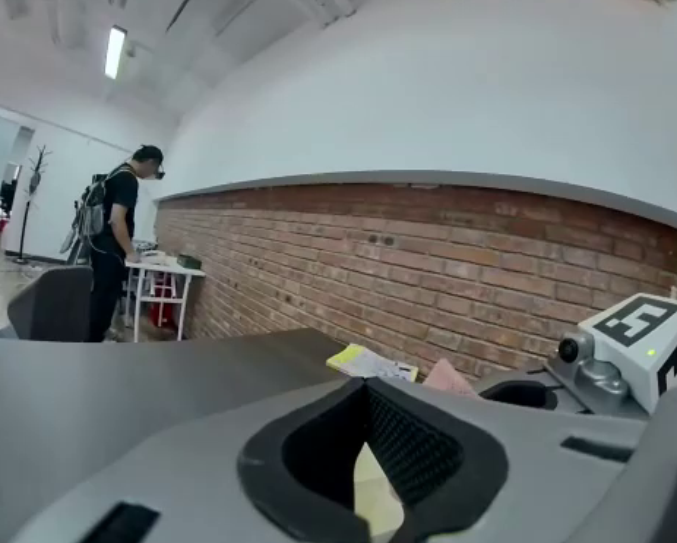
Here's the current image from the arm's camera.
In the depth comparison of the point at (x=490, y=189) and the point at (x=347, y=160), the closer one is the point at (x=490, y=189).
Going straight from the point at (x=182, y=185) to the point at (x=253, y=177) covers 1710 mm.
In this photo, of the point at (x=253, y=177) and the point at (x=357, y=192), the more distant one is the point at (x=253, y=177).
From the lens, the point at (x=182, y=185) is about 2226 mm away.
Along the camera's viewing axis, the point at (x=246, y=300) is 1338 mm out.
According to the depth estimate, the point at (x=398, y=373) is 656 mm from the camera.
